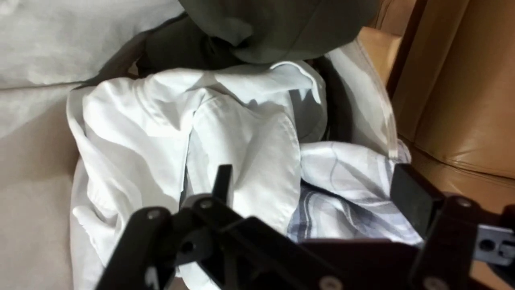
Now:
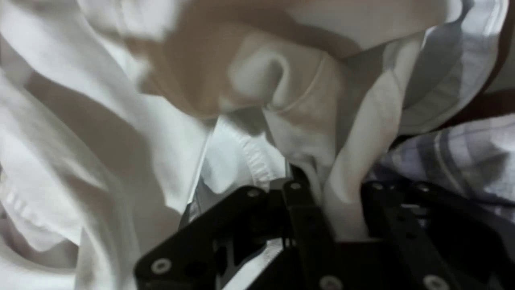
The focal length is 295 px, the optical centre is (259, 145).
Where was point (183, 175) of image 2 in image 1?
[175, 175]
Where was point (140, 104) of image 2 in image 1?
[155, 142]
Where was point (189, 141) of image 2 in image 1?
[178, 158]
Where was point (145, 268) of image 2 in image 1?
on the gripper
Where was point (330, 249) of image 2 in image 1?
on the gripper
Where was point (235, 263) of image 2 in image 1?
on the gripper
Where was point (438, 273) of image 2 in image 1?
on the gripper
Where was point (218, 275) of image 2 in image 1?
on the gripper
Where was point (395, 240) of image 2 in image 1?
on the gripper
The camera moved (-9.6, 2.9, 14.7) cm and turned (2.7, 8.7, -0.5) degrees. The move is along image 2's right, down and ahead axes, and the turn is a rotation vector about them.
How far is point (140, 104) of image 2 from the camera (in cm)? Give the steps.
In image 1: (155, 142)
Lens distortion: small
Without the rotation = (155, 142) rotated by (-2.7, -8.7, 0.5) degrees = (101, 155)
Shift in y = 155 - 104 = 51 px
Pixels from centre = 155 - 145 = 10 px
Depth = (focal length * move down - pixels from centre * move ahead) / shift = (295 * 2.9 - 10 * 14.7) / 51 = (855.5 - 147) / 51 = 708.5 / 51 = 13.9 cm
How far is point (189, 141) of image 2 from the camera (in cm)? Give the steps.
In image 1: (178, 158)
Lens distortion: small
Without the rotation = (178, 158) rotated by (-2.7, -8.7, 0.5) degrees = (127, 172)
Shift in x = 127 - 189 = -62 px
Pixels from centre = 127 - 259 = -132 px
Depth = (focal length * move right - pixels from centre * move ahead) / shift = (295 * (-9.6) - (-132) * 14.7) / (-62) = (-2832 - (-1940.4)) / (-62) = -891.6 / (-62) = 14.4 cm
